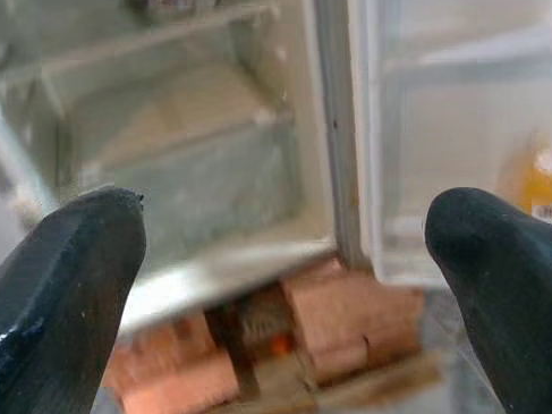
The spot at pixel (494, 37) has a depth from the camera of 47.9 centimeters.
The spot at pixel (526, 96) sits 52.9 centimeters from the camera.
In camera coordinates, the spot at pixel (45, 112) has a depth of 73.7 centimeters.
The straight-line distance between the spot at pixel (327, 49) and the spot at pixel (289, 89) is 14.8 centimeters.
As the crow flies, the spot at pixel (45, 112) to the spot at pixel (506, 251) is 79.4 centimeters.
